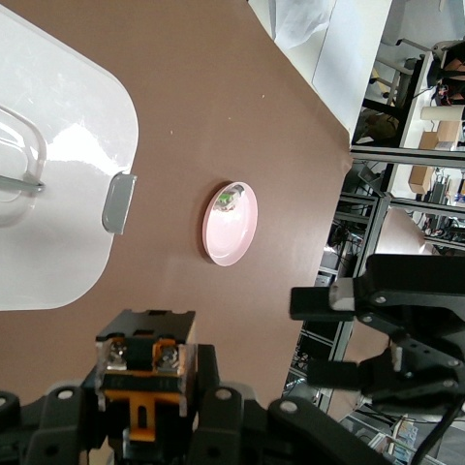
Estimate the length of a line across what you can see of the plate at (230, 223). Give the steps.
Physical size: about 17.8 cm
Opposite edges: (218, 263), (241, 182)
Size in the image = sqrt((241 - 218)^2 + (263 - 182)^2) = 84 px
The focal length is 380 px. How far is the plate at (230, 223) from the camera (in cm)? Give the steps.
Distance from the camera = focal length * physical size / size in the image = 380 * 17.8 / 84 = 80.5 cm
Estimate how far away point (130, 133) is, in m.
0.381
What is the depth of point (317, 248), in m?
1.238
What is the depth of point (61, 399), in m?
0.115
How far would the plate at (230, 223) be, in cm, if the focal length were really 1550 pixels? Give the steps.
Distance from the camera = focal length * physical size / size in the image = 1550 * 17.8 / 84 = 328.5 cm
